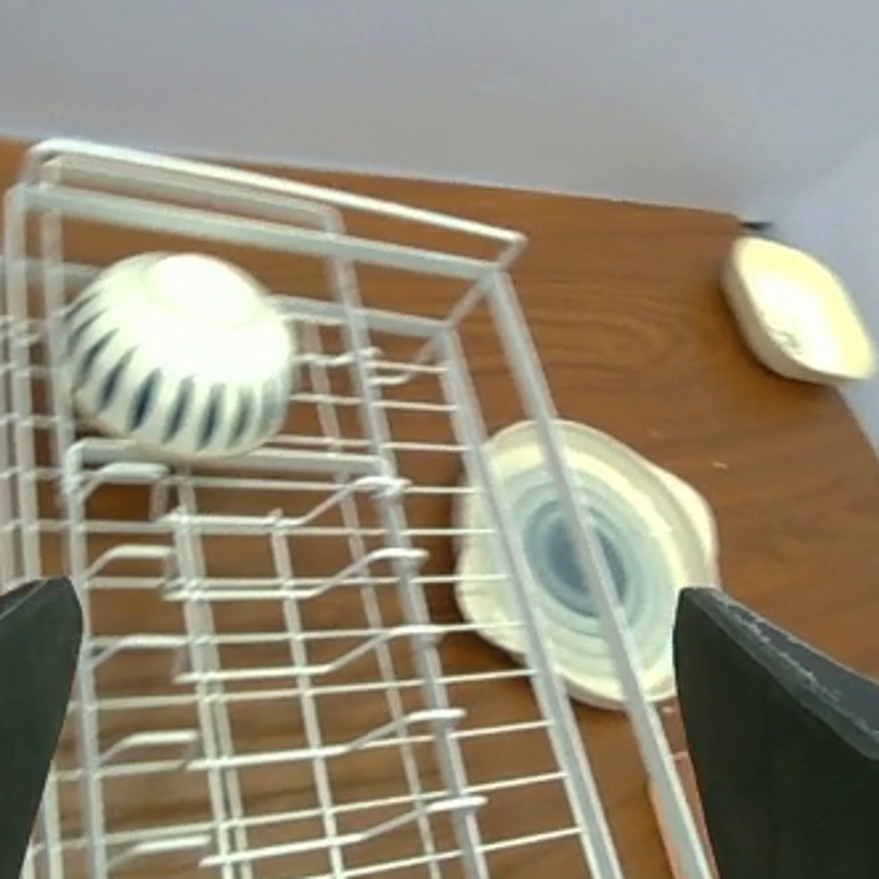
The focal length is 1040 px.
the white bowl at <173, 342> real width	10.3cm.
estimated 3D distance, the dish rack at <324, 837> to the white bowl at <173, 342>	23.3cm.
